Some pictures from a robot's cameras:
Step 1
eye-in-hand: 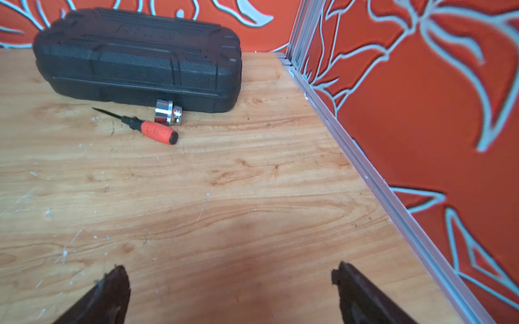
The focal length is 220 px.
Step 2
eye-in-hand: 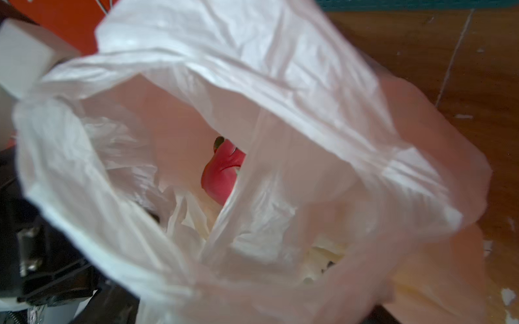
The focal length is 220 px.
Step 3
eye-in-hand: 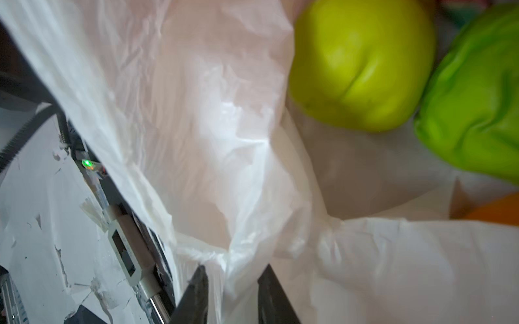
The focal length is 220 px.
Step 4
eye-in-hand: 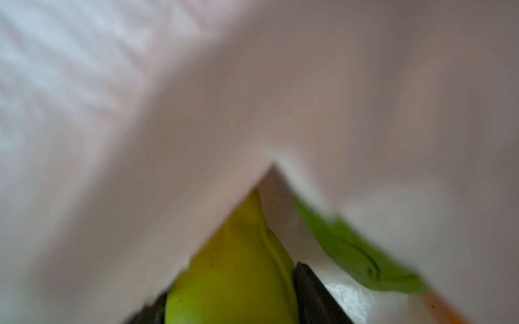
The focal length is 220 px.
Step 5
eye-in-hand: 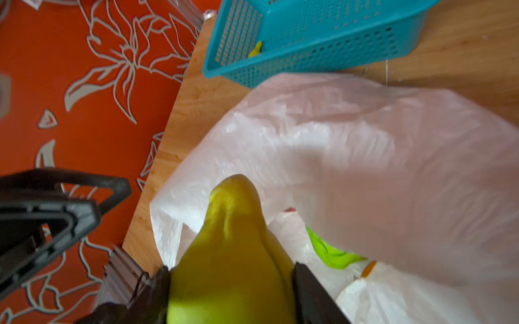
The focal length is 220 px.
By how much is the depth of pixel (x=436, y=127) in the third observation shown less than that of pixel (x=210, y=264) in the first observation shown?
0.075 metres
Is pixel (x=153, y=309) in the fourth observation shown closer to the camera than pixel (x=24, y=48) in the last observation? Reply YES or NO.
YES
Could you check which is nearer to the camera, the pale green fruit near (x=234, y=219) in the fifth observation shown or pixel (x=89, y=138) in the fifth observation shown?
the pale green fruit near (x=234, y=219) in the fifth observation shown
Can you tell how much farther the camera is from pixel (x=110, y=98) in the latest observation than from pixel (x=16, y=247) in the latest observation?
0.407 metres
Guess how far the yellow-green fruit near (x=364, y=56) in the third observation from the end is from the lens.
0.098 metres
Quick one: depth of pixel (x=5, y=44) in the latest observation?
0.378 metres
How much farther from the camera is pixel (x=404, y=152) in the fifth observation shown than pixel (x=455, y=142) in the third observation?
0.061 metres
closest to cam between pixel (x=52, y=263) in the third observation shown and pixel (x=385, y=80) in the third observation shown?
pixel (x=385, y=80) in the third observation shown
